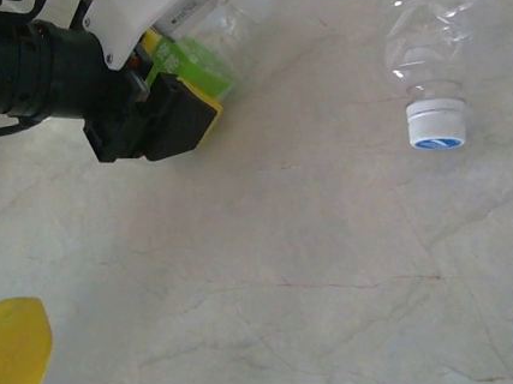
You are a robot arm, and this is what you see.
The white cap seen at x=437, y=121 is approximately 3cm in width.
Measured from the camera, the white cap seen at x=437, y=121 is 25cm away.
